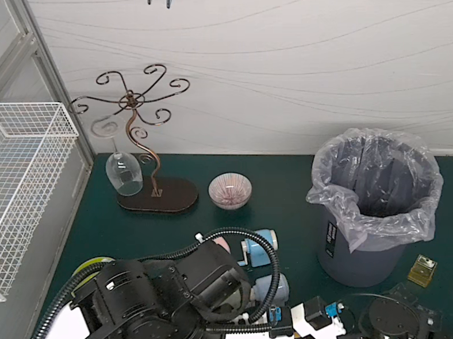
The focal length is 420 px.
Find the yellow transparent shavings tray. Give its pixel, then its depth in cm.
(422, 270), 99.5 cm
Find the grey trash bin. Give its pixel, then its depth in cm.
(340, 267), 98.0 cm
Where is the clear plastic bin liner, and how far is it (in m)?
(377, 186), 0.973 m
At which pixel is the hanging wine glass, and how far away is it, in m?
(123, 172), 0.914 m
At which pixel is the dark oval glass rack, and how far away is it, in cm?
(177, 195), 113.3 cm
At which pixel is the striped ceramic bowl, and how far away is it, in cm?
(229, 190), 113.5 cm
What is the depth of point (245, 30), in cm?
96.0
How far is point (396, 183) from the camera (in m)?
0.906
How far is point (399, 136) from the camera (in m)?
0.870
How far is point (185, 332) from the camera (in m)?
0.477
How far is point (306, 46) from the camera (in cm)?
100.9
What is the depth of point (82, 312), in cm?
41.2
